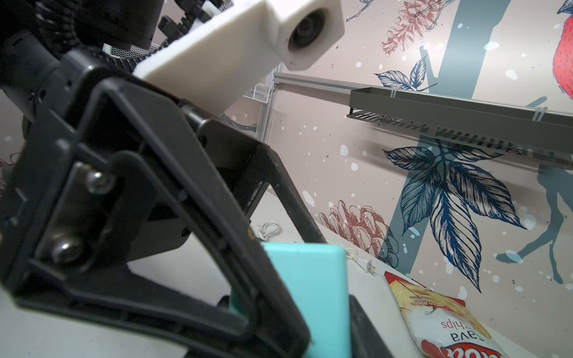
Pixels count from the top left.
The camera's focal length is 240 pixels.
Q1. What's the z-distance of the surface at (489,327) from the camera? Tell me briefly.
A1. The surface at (489,327) is at a depth of 53.2 centimetres.

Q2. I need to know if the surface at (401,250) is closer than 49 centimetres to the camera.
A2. no

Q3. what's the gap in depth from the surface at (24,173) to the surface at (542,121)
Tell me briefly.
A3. The surface at (542,121) is farther from the camera than the surface at (24,173) by 36.7 centimetres.

